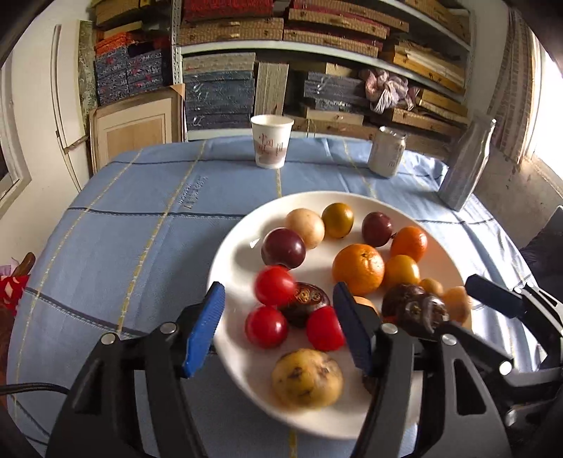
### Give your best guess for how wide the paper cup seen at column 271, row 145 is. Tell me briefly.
It's about 60 mm across.

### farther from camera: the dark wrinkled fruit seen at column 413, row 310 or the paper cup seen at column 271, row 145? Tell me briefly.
I'd go with the paper cup.

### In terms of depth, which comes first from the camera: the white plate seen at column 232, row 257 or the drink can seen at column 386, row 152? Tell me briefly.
Closer: the white plate

